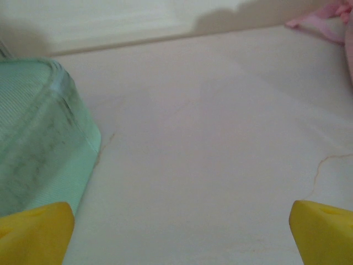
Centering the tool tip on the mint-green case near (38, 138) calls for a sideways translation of 9.6 cm left.
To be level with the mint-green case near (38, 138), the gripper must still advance 6.0 cm.
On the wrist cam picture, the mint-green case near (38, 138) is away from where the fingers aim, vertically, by 0.4 cm up.
